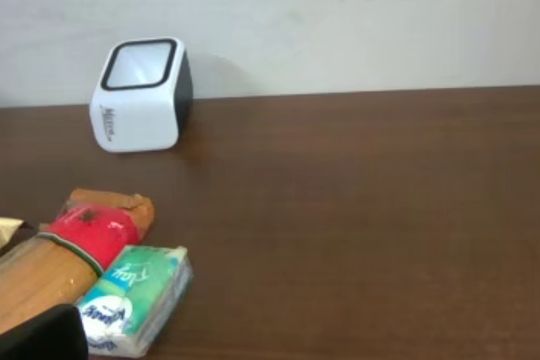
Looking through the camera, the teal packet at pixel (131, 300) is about 304 millimetres away.
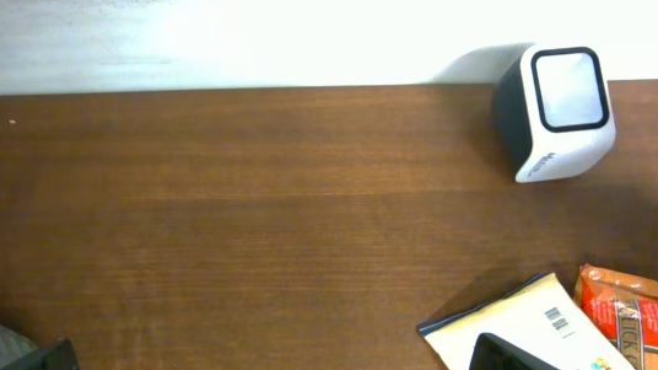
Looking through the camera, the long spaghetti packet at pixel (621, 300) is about 361 millimetres away.
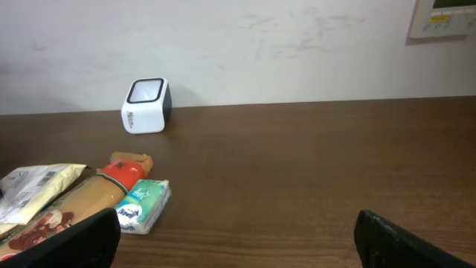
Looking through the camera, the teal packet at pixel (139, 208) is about 299 millimetres away.
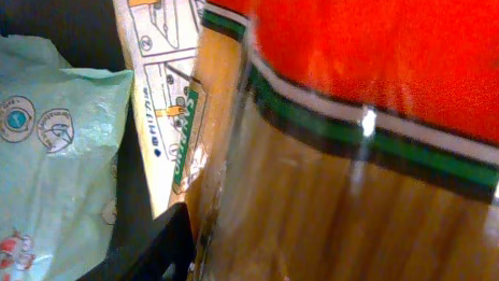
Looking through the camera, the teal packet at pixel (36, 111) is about 113 millimetres away.
